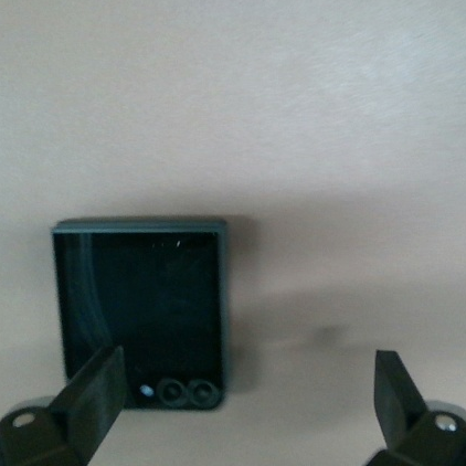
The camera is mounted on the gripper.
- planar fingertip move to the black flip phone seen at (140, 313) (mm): left: 47 / up: 13
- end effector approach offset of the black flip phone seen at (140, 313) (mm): 14
